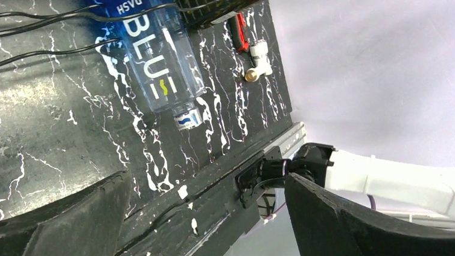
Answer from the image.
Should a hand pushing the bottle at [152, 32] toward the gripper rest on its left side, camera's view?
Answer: Yes.
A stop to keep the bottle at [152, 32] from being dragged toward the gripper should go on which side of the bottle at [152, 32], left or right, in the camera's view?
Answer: Right.
